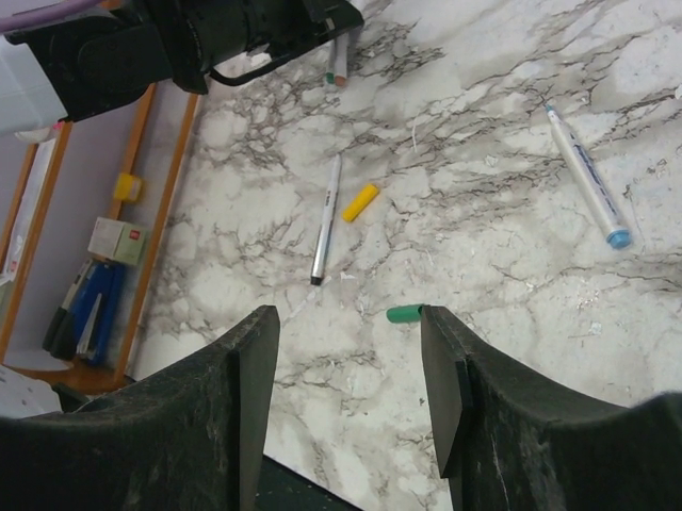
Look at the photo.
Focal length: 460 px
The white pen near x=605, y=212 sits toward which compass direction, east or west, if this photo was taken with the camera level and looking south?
west
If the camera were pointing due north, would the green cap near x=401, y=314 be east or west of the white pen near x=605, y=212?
west
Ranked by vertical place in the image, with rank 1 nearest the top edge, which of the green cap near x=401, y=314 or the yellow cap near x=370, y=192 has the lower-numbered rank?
the yellow cap
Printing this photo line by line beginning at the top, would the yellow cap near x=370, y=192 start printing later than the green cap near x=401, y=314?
no
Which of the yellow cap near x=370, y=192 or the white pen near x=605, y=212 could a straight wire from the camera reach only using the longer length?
the yellow cap
